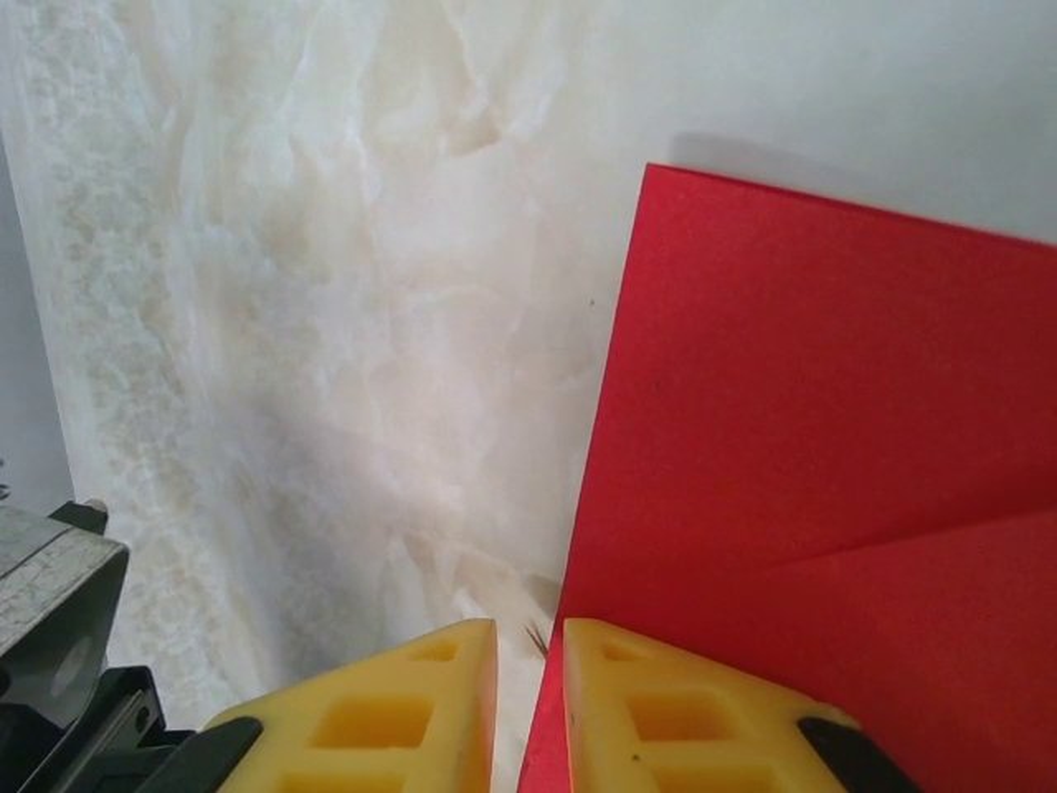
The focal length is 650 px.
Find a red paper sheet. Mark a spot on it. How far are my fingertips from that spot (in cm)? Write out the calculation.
Where the fingertips would meet: at (533, 649), depth: about 9.3 cm
Red paper sheet: at (831, 384), depth: about 6.1 cm
Forward = object depth - fingertip depth = 6.1 - 9.3 = -3.2 cm
Right of the fingertips: about 2.8 cm
Down from the fingertips: about -3.7 cm
Total distance = sqrt(forward^2 + right^2 + down^2) = sqrt((-3.2)^2 + 2.8^2 + (-3.7)^2) = 5.6 cm
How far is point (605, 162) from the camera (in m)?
0.077
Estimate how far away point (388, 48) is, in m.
0.103
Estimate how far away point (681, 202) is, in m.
0.068
